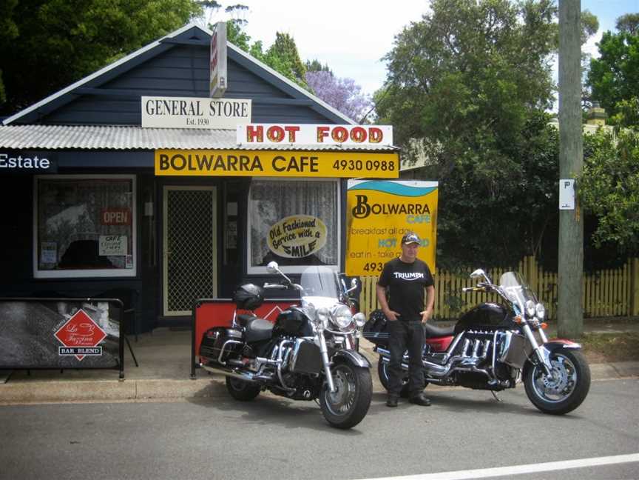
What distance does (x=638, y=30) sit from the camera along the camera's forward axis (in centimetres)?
3822

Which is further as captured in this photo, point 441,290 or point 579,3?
point 441,290

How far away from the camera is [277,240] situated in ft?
38.3

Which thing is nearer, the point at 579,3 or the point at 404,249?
the point at 404,249

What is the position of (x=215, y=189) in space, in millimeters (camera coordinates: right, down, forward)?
(-1721, -839, 12203)

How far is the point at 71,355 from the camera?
8.14 metres

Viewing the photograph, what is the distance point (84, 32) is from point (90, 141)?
8045 millimetres

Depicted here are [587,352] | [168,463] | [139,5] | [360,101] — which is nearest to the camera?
[168,463]

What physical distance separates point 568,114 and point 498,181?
143 inches

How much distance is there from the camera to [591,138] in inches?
459

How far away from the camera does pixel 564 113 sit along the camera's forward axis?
1039cm

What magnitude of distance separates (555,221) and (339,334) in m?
8.81

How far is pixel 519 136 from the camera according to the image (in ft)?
48.3

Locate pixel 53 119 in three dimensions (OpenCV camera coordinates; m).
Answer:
(-4.23, -1.91, 11.72)

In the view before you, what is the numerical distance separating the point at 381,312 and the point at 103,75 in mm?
6480

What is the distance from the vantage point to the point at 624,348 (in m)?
10.4

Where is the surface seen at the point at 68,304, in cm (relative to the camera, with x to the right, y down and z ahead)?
(-278, 71, 816)

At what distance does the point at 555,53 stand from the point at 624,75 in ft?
44.8

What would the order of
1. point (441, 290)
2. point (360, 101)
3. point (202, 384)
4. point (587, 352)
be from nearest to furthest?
point (202, 384) < point (587, 352) < point (441, 290) < point (360, 101)

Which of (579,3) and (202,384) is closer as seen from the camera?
(202,384)

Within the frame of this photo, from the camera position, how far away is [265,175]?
9344 millimetres

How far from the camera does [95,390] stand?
8008 mm

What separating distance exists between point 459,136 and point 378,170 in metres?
6.99
